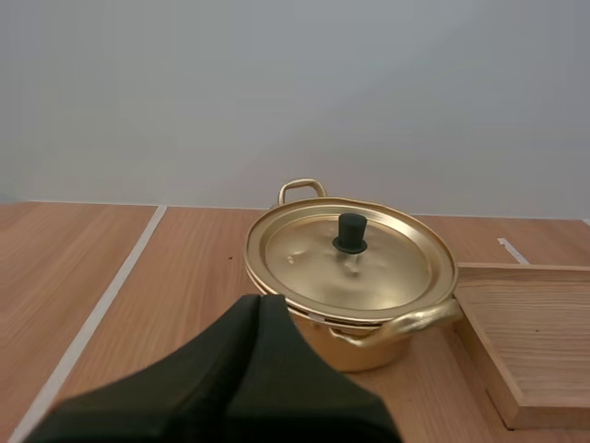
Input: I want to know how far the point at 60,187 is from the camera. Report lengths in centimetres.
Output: Roughly 47.0 centimetres from the viewpoint.
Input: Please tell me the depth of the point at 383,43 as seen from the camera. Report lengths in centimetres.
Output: Approximately 39.9 centimetres.
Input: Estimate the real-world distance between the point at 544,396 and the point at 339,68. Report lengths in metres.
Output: Somewhere around 0.362 metres.
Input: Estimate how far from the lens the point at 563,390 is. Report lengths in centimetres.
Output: Somewhere near 25.9 centimetres.
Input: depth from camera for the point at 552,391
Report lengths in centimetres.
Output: Roughly 25.7 centimetres from the viewpoint.
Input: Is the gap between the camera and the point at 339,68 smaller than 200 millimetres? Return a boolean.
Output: False
